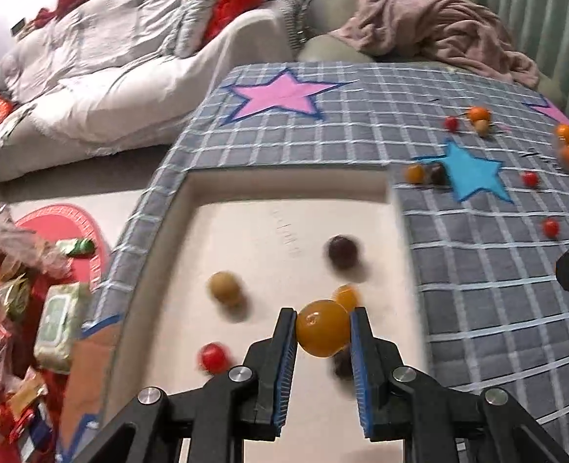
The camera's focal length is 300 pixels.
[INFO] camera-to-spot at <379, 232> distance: 10.3 in
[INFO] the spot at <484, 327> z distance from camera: 7.5 in
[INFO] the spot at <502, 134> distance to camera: 14.3 in
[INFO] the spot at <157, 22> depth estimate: 48.0 in
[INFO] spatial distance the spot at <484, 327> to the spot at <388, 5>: 39.3 in
